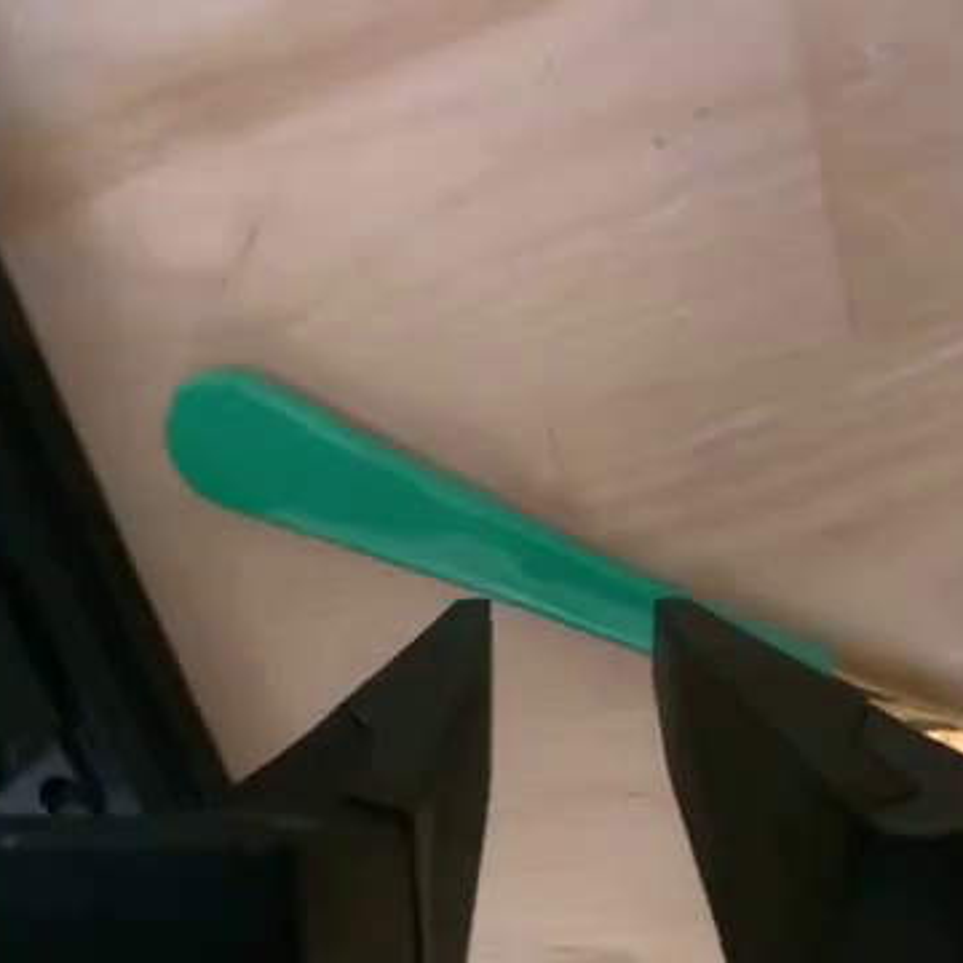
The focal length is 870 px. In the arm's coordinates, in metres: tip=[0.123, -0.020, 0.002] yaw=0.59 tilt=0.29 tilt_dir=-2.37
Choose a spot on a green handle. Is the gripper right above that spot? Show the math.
Green handle: at (402, 509)
Where the gripper would land: (591, 576)
Offset right in the image ~ -0.029 m
Offset up in the image ~ 0.007 m
Image right, in the arm's axes = (cos(yaw), sin(yaw)) = (cos(0.59), sin(0.59)) = (0.831, 0.556)
Image up, in the arm's axes = (-sin(yaw), cos(yaw)) = (-0.556, 0.831)
Move = offset right * image right + offset up * image up = -0.029 * (0.831, 0.556) + 0.007 * (-0.556, 0.831) = (-0.028, -0.010) m
Goal = tip + move = (0.123, -0.020) + (-0.028, -0.010) = (0.095, -0.030) m
Length of the move = sqrt((-0.028)**2 + (-0.010)**2) = 0.030 m
Lined up (within 0.02 m)? 0.030 >= 0.02, so no
